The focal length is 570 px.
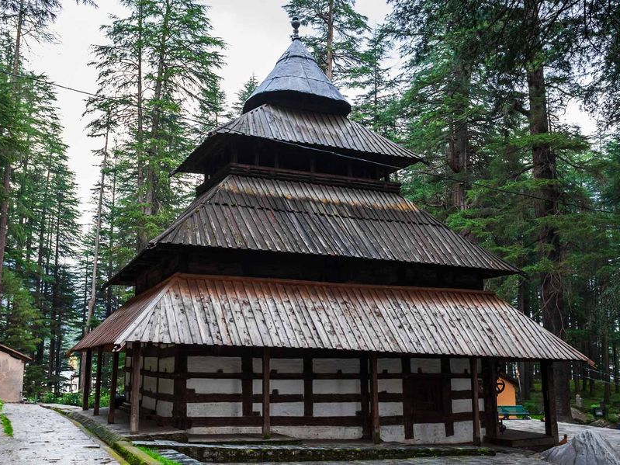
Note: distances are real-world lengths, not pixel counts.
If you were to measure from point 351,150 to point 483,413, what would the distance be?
361 inches

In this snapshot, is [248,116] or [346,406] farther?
[248,116]

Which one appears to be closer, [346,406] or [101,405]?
[346,406]

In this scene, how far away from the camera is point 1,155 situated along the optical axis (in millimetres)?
32139

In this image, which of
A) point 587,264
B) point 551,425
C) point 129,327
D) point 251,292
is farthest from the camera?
point 587,264

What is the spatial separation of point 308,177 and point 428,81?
14.2 meters

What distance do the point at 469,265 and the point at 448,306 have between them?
1412 millimetres

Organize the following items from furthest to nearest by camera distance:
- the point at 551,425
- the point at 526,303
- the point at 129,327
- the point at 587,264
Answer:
the point at 526,303, the point at 587,264, the point at 551,425, the point at 129,327

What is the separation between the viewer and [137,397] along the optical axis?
1208 centimetres

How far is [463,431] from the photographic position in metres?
16.9

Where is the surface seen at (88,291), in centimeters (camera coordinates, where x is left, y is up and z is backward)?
(2569, -682, -6451)

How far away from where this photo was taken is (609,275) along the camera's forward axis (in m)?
25.8

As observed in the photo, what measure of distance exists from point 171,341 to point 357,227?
7259mm

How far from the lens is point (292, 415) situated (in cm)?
1473

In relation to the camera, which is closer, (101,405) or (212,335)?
(212,335)

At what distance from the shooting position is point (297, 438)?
13976 millimetres

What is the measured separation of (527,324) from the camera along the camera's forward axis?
1698cm

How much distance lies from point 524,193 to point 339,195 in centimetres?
1046

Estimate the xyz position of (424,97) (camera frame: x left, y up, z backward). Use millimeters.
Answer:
(-6212, 7324, -30966)

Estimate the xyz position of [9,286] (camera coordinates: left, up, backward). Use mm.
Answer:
(19633, -3549, -36230)

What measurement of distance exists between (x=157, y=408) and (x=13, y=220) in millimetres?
31554

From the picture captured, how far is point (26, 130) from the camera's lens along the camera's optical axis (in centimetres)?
3217

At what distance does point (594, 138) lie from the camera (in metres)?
23.7
